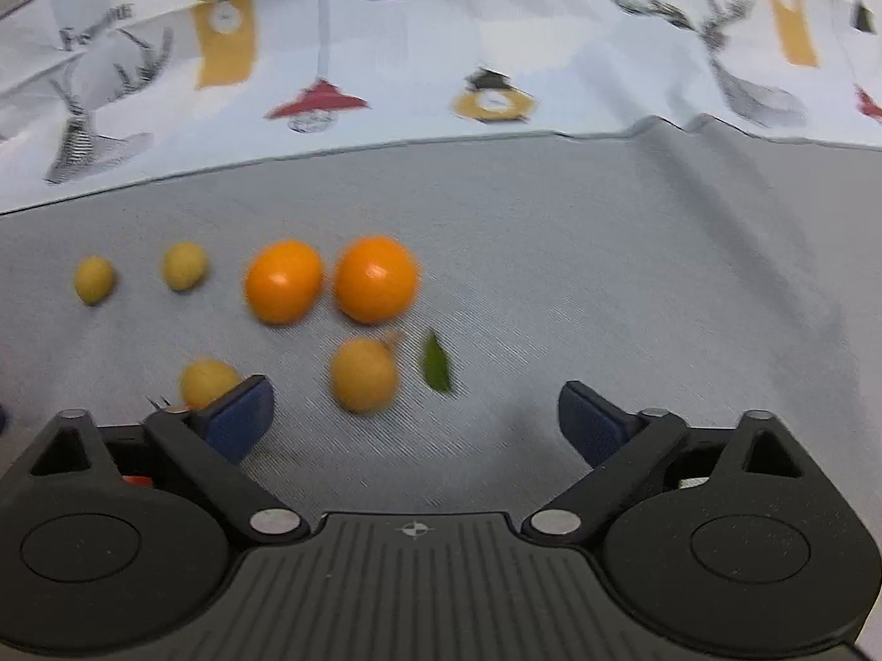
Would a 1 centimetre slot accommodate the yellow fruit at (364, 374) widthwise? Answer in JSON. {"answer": false}
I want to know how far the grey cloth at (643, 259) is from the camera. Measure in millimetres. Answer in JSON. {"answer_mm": 226}
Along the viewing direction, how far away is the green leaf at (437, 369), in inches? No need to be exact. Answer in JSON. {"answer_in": 8}
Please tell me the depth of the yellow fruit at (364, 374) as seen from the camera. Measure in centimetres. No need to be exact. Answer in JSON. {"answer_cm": 18}
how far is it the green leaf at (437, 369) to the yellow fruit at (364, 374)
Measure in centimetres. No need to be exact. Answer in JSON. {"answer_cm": 3}
